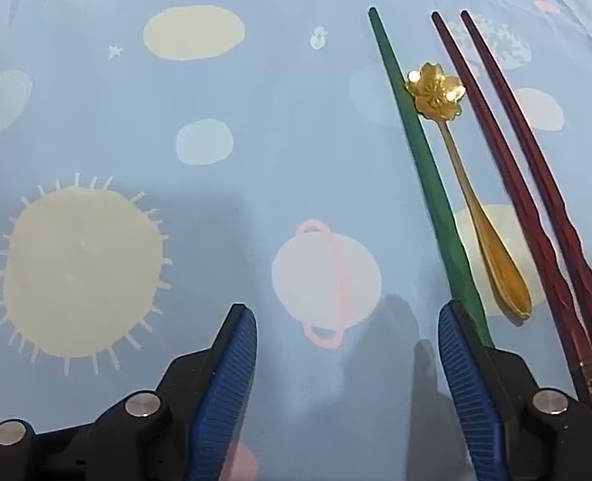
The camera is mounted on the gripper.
Of the two, point <517, 367> and point <54, 363>, which one is farther back? Use a full sentence.
Measured from the camera, the farther of point <517, 367> and point <54, 363> is point <54, 363>.
Measured from the camera, is point <481, 73> farther than point <349, 193>? Reply YES or NO.
YES
please estimate depth for point <234, 109>
Report lengths in mm. Use a full sentence.
The distance from the camera to point <234, 109> comes out to 190 mm.
Give me the range from the camera to point <76, 61>. Report lengths in mm. Use a full sentence.
The camera is separated from point <76, 61> by 205 mm.
What's the camera's distance to point <108, 67>? Report lengths in mm. Use a full sentence.
The scene depth at point <108, 67> is 202 mm.
Estimate how far point <349, 193> lies from point <517, 367> in the physical scene. Report lengths in mm. Use a full sentence.
In the real scene, point <517, 367> and point <349, 193> are separated by 95 mm, point to point.
